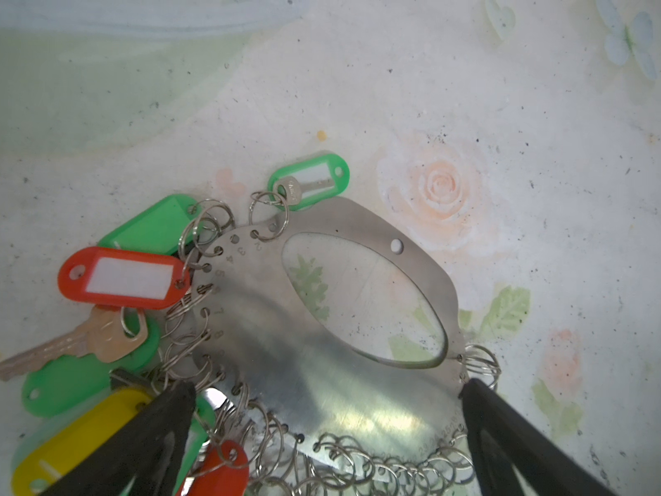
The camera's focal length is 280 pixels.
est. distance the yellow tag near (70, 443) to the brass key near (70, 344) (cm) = 3.3
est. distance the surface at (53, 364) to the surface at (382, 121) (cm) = 19.7
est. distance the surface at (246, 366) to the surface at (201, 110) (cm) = 12.1
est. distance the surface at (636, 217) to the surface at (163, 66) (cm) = 39.2
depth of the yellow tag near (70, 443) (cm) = 10.2
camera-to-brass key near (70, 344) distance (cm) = 11.2
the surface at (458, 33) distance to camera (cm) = 20.7
